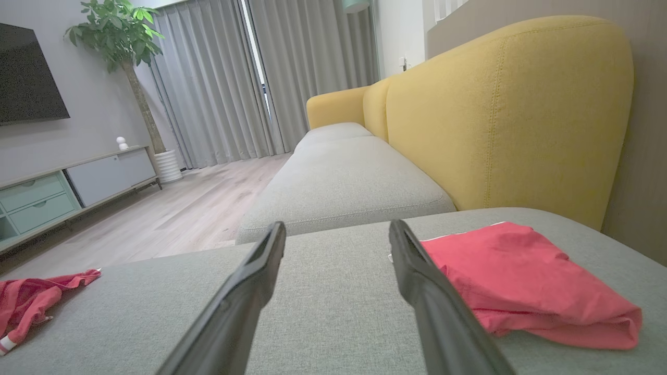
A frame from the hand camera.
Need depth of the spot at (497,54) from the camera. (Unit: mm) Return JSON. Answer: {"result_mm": 474}
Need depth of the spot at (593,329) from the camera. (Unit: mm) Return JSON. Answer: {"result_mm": 199}
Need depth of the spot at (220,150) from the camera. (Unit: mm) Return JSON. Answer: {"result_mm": 3644}
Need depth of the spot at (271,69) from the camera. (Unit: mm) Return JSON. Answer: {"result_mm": 3268}
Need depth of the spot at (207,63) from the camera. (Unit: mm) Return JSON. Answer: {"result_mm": 3242}
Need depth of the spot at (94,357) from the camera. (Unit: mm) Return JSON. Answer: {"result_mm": 262}
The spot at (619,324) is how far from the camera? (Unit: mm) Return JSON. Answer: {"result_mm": 197}
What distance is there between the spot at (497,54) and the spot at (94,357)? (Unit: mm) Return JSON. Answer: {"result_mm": 753}
